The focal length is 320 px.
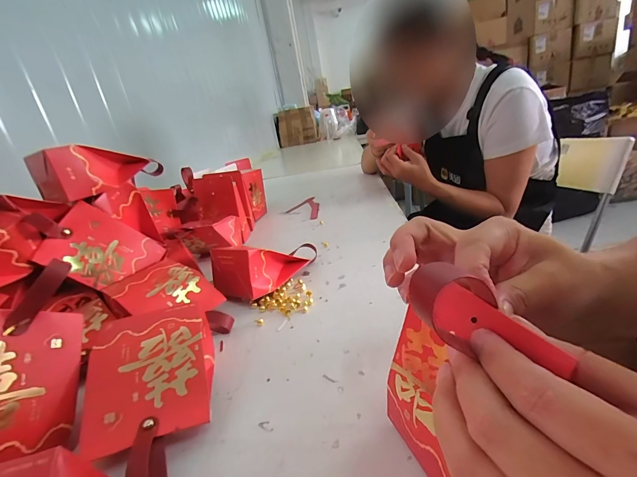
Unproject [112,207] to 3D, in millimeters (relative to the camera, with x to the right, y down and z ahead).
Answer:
(-277, -42, 426)

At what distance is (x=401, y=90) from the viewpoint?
4.725ft

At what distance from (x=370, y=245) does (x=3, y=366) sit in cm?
43.4

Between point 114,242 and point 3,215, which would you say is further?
point 114,242

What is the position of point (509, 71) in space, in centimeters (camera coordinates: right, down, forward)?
(42.4, -37.0, 70.3)

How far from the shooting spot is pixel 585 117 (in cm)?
183.0

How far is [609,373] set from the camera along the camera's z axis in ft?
0.40

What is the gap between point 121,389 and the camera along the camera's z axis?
0.24m

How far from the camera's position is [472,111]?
0.76 metres

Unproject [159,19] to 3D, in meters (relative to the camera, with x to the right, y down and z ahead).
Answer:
(-1.095, -1.512, 2.186)

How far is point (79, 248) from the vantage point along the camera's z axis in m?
0.37

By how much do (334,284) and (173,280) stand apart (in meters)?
0.20

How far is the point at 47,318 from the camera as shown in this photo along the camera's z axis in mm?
244

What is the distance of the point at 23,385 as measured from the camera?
8.63 inches

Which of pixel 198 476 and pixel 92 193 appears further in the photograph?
pixel 92 193

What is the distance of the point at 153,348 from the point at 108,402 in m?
0.04

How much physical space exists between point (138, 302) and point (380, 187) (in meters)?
0.67

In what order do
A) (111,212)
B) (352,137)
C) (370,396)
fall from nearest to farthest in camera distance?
(370,396) < (111,212) < (352,137)

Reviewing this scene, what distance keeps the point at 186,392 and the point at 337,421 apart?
0.386ft

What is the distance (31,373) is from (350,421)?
0.753ft

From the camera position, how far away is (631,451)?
0.09 metres

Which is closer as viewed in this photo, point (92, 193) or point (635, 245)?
point (635, 245)

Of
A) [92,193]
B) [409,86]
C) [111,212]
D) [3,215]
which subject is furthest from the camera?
[409,86]
